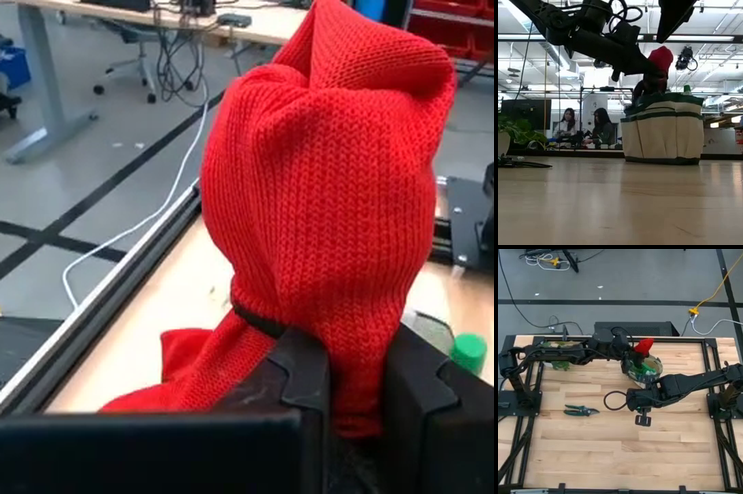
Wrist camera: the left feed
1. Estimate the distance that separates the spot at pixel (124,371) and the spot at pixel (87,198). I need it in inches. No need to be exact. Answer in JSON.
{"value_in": 76}
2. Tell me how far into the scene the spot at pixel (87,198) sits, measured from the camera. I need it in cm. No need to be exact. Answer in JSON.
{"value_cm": 215}
